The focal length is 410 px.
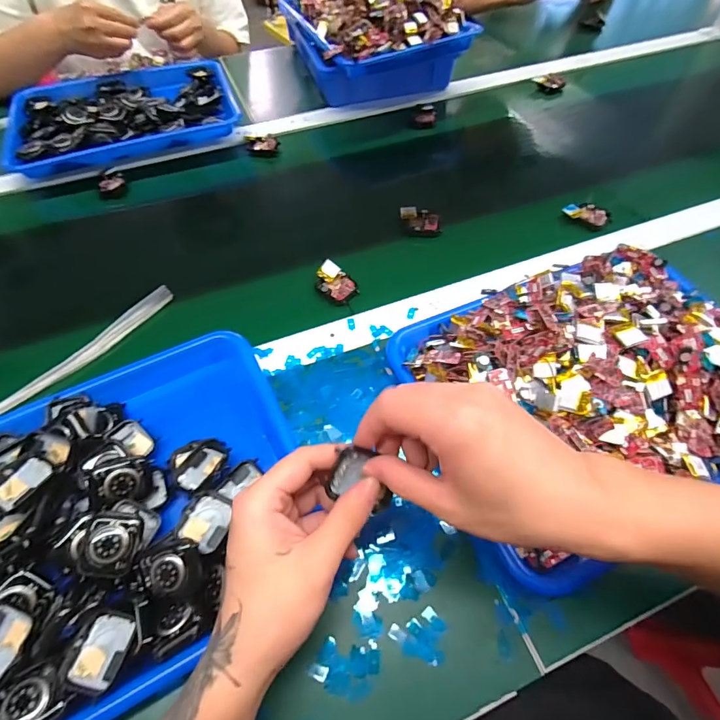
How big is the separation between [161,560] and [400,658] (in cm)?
18.3

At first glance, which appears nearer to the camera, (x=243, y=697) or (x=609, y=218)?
(x=243, y=697)

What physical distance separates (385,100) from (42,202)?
57.4 cm

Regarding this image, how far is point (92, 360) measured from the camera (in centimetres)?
42.8

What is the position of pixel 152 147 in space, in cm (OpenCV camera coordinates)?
(-29.9, -30.7, 59.3)

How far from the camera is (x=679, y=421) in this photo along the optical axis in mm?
337

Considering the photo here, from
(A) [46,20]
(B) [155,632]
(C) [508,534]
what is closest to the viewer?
(C) [508,534]

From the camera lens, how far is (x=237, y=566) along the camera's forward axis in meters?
0.222

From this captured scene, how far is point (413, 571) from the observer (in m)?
0.317

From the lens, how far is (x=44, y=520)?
0.966 feet

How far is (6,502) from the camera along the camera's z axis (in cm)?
29.6

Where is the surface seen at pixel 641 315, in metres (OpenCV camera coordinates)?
(0.252, -0.040, 0.368)

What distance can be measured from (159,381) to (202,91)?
0.529m

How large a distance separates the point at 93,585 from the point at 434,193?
2.173 ft

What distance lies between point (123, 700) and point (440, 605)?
0.699 ft

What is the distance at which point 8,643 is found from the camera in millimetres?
266

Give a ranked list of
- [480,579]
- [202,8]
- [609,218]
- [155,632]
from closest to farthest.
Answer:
[155,632] < [480,579] < [609,218] < [202,8]

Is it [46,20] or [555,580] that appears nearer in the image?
[555,580]

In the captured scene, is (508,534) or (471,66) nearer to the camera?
(508,534)

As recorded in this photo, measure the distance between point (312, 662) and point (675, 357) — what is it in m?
0.360

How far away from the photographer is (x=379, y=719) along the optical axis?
27.1 cm

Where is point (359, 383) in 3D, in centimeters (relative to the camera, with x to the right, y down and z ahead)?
(0.0, 2.3, 40.5)

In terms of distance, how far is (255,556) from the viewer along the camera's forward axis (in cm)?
22.0
